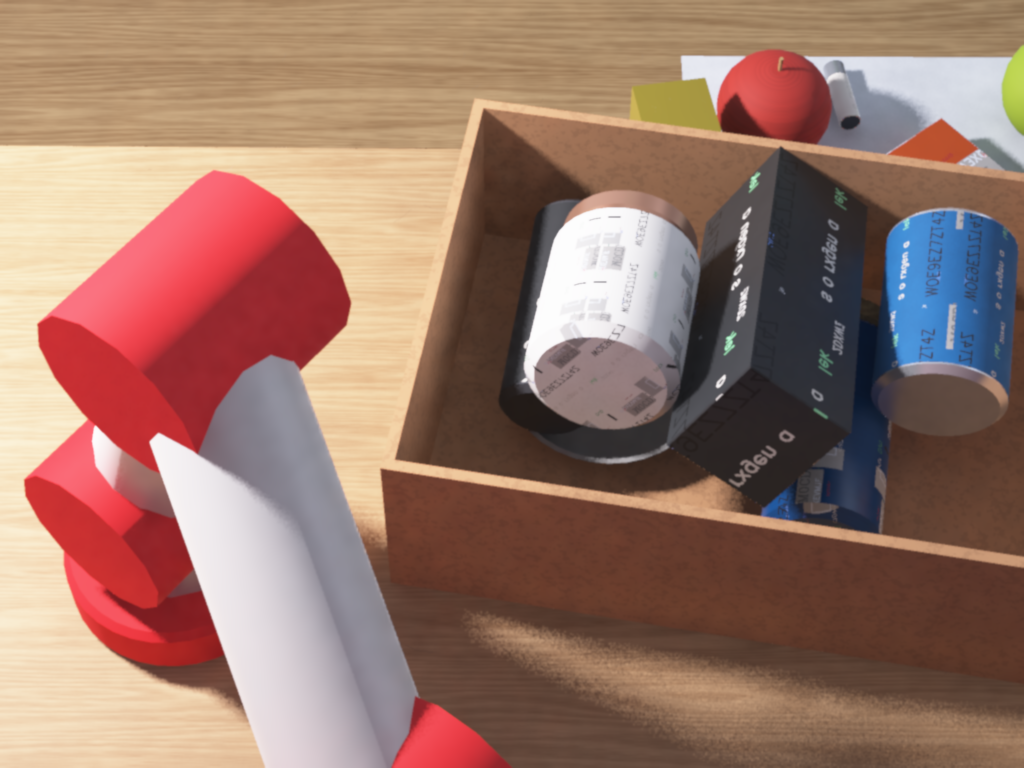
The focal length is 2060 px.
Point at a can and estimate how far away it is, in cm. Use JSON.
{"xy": [946, 322], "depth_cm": 111.5}
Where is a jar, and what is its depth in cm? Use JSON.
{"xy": [615, 311], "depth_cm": 106.3}
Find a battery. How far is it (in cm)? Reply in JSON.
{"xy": [841, 95], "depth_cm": 135.3}
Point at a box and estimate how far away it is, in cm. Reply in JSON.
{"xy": [773, 330], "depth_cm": 106.1}
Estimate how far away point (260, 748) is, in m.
0.88
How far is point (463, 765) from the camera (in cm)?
86.2
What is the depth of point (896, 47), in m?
2.39
